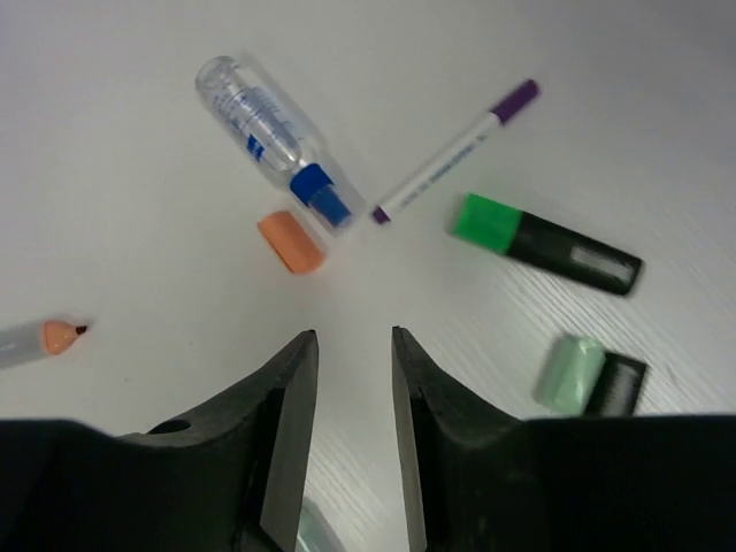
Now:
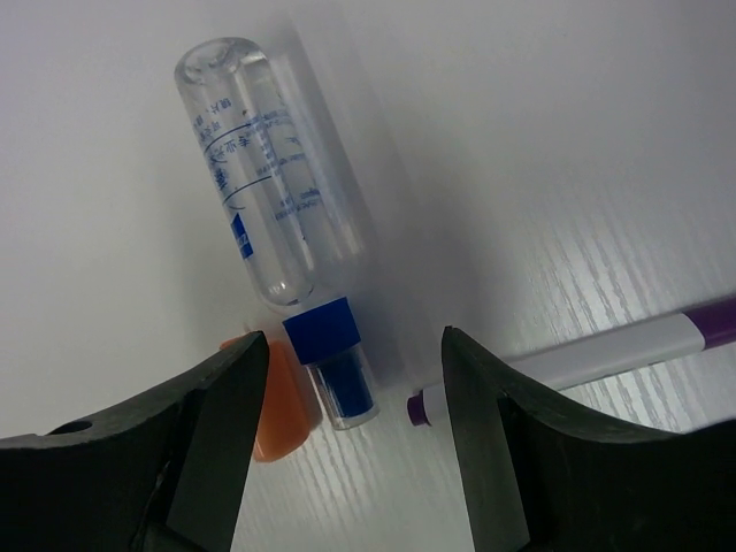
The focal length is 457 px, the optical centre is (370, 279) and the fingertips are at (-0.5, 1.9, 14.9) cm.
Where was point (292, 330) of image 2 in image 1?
[294, 185]
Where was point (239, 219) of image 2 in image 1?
[252, 136]
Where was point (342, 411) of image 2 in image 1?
[334, 224]
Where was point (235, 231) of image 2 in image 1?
[250, 145]
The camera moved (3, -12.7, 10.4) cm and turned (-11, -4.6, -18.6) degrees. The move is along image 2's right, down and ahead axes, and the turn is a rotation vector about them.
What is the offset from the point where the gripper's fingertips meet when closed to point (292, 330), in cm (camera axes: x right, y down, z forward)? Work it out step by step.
Match in image 1: (294, 185)
Lens distortion: small
Without the rotation = (294, 185) rotated by (11, 4.6, 18.6) degrees = (378, 76)
Disparity in y = 76 − 330 = -254 px
Pixels from centre = 76 − 279 = -203 px
Depth = (focal length × move down − pixels from centre × move ahead) ÷ disparity = (457 × (-12.7) − (-203) × 10.4) ÷ (-254) = (-5803.9 − (-2111.2)) ÷ (-254) = -3692.7 ÷ (-254) = 14.5 cm
Right of the camera = (x − centre x) × depth ÷ focal length = (292 − 370) × 14.5 ÷ 457 = -2.5 cm
Down from the camera = (y − centre y) × depth ÷ focal length = (330 − 279) × 14.5 ÷ 457 = 1.6 cm
From the fingertips = (right, down, depth) − fingertips = (-2.5, 1.6, 14.5) − (-0.5, 1.9, 14.9) = (-2.0, -0.3, -0.4) cm
Is that point where the fingertips would close? yes
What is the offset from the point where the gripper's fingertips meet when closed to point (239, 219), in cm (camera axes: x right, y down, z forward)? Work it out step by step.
Match in image 1: (252, 136)
Lens distortion: small
Without the rotation = (252, 136) rotated by (11, 4.6, 18.6) degrees = (351, 9)
Disparity in y = 9 − 219 = -210 px
Pixels from centre = 9 − 279 = -270 px
Depth = (focal length × move down − pixels from centre × move ahead) ÷ disparity = (457 × (-12.7) − (-270) × 10.4) ÷ (-210) = (-5803.9 − (-2808)) ÷ (-210) = -2995.9 ÷ (-210) = 14.3 cm
Right of the camera = (x − centre x) × depth ÷ focal length = (239 − 370) × 14.3 ÷ 457 = -4.1 cm
Down from the camera = (y − centre y) × depth ÷ focal length = (219 − 279) × 14.3 ÷ 457 = -1.9 cm
From the fingertips = (right, down, depth) − fingertips = (-4.1, -1.9, 14.3) − (-0.5, 1.9, 14.9) = (-3.6, -3.8, -0.6) cm
Is that point where the fingertips would close? no
